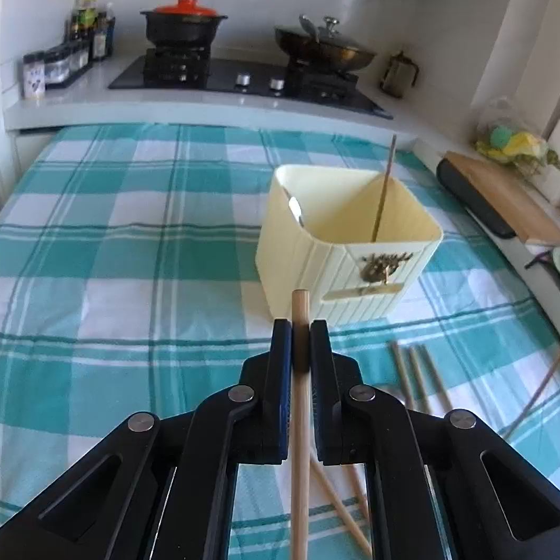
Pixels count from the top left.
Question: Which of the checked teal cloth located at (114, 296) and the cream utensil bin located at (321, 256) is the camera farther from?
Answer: The more distant is the checked teal cloth.

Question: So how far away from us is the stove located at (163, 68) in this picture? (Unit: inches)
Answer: 28.2 inches.

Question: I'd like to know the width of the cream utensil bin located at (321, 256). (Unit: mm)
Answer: The cream utensil bin located at (321, 256): about 181 millimetres.

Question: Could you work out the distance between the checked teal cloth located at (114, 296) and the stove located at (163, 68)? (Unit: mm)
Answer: Around 688 millimetres, point to point.

